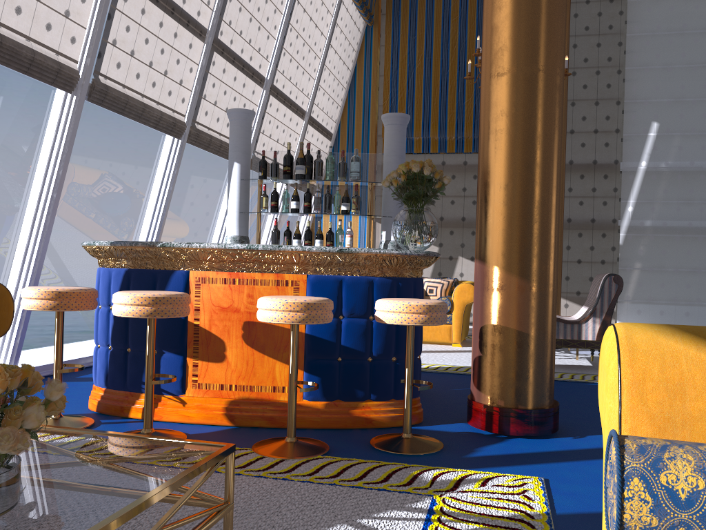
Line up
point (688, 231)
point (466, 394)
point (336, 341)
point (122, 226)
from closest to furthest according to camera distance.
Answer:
point (336, 341) < point (466, 394) < point (688, 231) < point (122, 226)

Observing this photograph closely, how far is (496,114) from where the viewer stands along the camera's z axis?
3.60 m

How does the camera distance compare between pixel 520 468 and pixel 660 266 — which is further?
pixel 660 266

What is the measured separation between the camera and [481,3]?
9.68m

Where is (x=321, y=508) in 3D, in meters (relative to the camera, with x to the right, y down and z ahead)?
(-0.17, 0.92, 2.37)

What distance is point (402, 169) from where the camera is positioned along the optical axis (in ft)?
12.1

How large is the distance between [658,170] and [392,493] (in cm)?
816

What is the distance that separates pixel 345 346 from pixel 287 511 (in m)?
1.37

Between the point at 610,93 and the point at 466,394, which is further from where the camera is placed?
the point at 610,93

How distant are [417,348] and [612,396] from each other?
2.48 meters

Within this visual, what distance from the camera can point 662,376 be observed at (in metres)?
1.25

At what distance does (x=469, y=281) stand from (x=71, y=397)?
18.2 ft

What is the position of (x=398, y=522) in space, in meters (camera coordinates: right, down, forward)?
(0.12, 0.92, 2.25)

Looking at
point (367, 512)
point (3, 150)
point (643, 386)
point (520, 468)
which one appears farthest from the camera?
point (3, 150)

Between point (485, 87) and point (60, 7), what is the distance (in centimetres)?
292

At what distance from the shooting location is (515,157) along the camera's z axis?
353 centimetres

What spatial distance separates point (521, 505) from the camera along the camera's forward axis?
2464 mm

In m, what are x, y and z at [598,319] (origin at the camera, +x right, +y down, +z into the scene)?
(2.29, 0.47, 6.05)

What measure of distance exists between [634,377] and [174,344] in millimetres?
2912

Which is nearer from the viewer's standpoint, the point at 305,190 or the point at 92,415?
the point at 92,415

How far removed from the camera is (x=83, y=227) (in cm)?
2492

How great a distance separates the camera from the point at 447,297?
7.85 meters

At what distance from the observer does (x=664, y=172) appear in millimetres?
9070
